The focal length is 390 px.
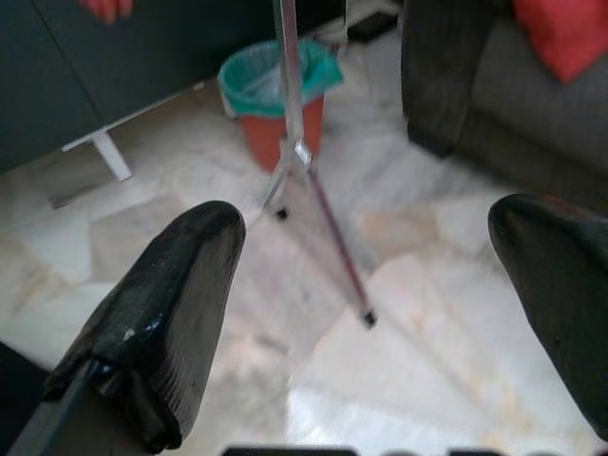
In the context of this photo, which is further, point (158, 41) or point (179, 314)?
point (158, 41)

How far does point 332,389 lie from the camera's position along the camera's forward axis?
0.70 meters

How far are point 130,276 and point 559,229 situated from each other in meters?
0.08

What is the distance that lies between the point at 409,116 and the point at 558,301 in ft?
3.28

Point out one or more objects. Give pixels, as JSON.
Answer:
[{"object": "rack leg", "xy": [313, 199]}, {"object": "bin", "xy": [279, 91]}]

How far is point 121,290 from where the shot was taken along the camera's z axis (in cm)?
6.5

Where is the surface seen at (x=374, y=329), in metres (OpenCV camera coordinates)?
(0.137, 0.212, 0.770)

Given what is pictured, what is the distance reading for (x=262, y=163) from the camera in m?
1.04

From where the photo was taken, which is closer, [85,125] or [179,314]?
[179,314]

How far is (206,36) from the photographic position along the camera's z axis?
0.90 metres

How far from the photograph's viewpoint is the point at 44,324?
0.82 meters

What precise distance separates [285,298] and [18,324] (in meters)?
0.58

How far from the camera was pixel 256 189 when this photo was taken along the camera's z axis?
3.324 feet

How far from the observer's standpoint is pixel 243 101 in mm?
848

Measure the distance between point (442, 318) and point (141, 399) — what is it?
0.79 metres

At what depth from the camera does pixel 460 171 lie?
100.7cm

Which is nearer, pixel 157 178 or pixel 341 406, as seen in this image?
pixel 341 406

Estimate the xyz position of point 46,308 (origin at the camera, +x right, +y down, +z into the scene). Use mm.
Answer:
(-576, 188, 844)
